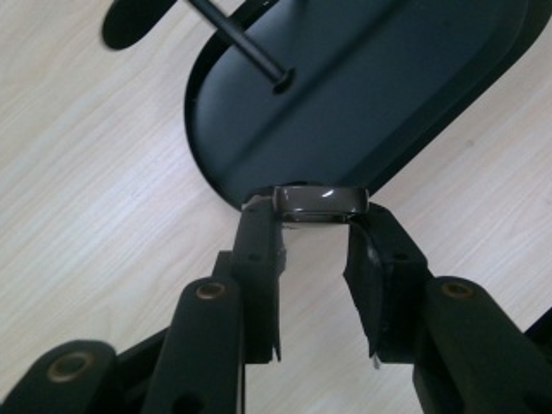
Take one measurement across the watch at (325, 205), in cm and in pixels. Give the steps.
Real size: about 2.4 cm
Endpoints: (275, 205), (368, 205)
Size in the image = 368 - 275 = 93 px
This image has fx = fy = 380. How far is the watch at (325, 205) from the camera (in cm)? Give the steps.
Distance from the camera = focal length * real size / size in the image = 380 * 2.4 / 93 = 9.8 cm
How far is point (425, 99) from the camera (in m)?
0.283
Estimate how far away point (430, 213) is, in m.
0.294
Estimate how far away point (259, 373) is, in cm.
30.0
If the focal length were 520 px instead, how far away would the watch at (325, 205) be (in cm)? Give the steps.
Distance from the camera = focal length * real size / size in the image = 520 * 2.4 / 93 = 13.4 cm
